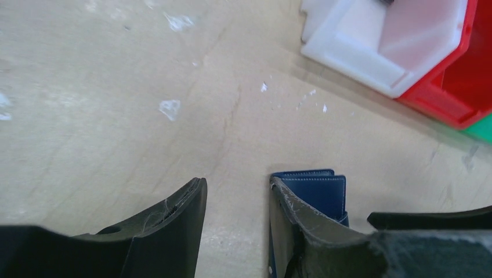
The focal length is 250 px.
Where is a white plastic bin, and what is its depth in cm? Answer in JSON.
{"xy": [380, 41], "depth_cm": 28.1}
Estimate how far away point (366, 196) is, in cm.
28.1
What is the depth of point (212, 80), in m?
0.209
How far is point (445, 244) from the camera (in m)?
0.032
